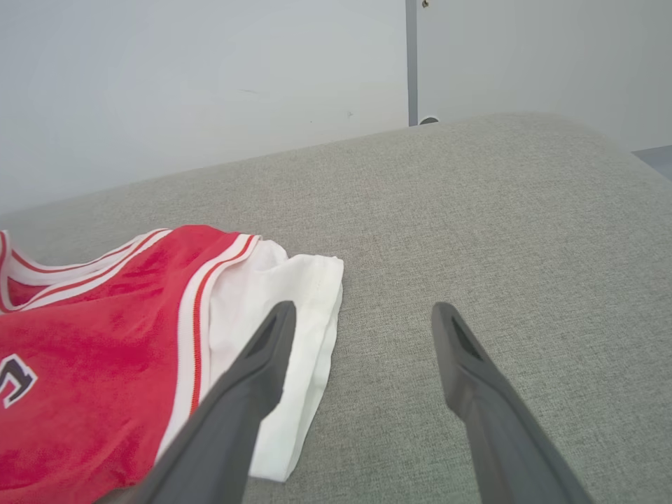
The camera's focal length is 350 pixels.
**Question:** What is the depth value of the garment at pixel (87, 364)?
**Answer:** 19.0 centimeters or so.

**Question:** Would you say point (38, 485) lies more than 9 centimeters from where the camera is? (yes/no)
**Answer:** yes

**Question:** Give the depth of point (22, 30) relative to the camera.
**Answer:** I'd say 44.3 centimeters.

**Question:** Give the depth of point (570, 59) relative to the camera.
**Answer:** The camera is 58.6 centimeters from point (570, 59).

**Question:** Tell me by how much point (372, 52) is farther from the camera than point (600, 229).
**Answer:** 27.6 centimeters behind.

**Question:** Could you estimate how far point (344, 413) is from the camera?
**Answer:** Approximately 17.5 centimeters.

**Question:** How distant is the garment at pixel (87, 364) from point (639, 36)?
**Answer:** ~89.7 centimeters

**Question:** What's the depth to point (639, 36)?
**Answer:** Depth: 56.8 centimeters.

